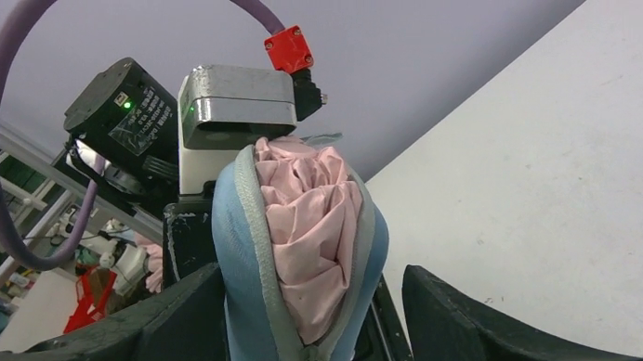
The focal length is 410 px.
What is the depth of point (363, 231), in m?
0.133
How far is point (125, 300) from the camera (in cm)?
180.5
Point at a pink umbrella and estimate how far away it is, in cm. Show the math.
Position in the image: (306, 223)
Edges: (272, 244), (356, 227)
Span in pixels = sqrt((356 - 272)^2 + (244 - 227)^2) = 86 px
Real span: about 2.7 cm
Depth = focal length * real span / span in pixels = 410 * 2.7 / 86 = 12.9 cm
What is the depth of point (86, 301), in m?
2.375
